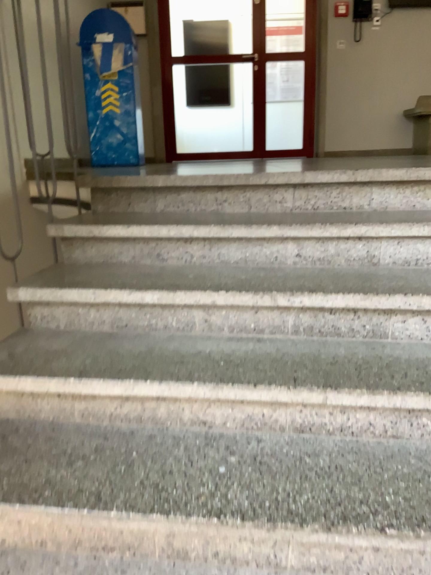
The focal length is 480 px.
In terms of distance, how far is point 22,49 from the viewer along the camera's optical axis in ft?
9.48

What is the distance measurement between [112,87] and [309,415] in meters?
3.01

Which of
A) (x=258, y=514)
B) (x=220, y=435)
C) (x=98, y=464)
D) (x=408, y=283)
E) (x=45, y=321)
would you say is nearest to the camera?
(x=258, y=514)

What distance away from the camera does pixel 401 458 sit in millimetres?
1199

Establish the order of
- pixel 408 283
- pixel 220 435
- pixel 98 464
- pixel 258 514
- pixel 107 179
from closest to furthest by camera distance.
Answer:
1. pixel 258 514
2. pixel 98 464
3. pixel 220 435
4. pixel 408 283
5. pixel 107 179

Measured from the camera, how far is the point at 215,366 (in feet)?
4.56

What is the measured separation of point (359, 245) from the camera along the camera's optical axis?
1.74 metres

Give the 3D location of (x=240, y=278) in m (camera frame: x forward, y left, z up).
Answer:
(1.66, -0.09, 0.01)

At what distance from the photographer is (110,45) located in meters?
3.44

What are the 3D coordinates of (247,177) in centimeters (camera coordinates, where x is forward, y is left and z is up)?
(207, -14, 45)

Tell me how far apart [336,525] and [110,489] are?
519 mm

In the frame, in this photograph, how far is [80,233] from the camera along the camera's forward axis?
192cm

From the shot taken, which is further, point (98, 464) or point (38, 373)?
point (38, 373)

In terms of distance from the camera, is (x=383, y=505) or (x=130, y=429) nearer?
(x=383, y=505)

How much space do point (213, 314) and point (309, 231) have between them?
0.48 m

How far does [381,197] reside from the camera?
188cm

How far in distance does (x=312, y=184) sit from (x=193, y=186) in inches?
19.8

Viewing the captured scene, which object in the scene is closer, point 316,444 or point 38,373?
point 316,444

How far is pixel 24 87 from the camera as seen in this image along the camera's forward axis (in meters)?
2.95

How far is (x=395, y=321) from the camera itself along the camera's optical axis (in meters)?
1.49

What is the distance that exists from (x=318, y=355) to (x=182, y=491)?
0.57 meters

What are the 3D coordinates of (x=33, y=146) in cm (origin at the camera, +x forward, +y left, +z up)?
(300, 113, 84)

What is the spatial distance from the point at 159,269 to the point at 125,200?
474mm
